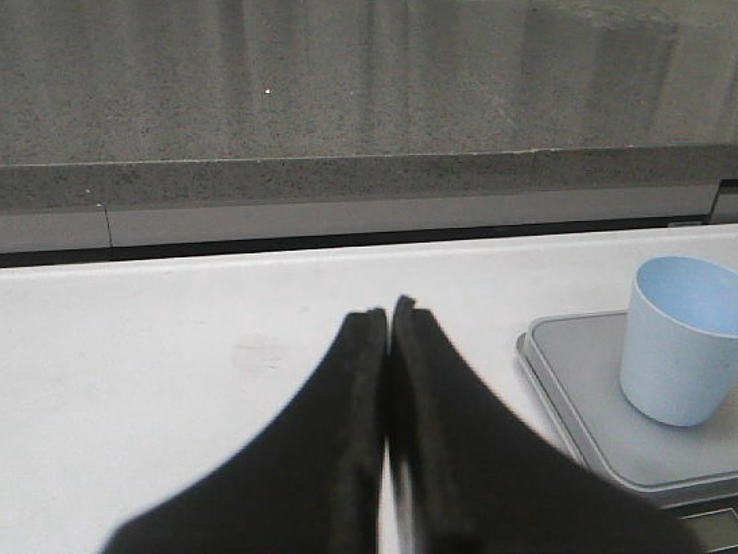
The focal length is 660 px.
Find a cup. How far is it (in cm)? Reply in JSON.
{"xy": [702, 357], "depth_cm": 35.8}
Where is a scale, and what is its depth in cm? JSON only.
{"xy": [734, 473], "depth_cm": 37.4}
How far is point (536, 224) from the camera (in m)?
0.657
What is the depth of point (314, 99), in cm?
67.4
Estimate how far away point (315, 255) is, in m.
0.599
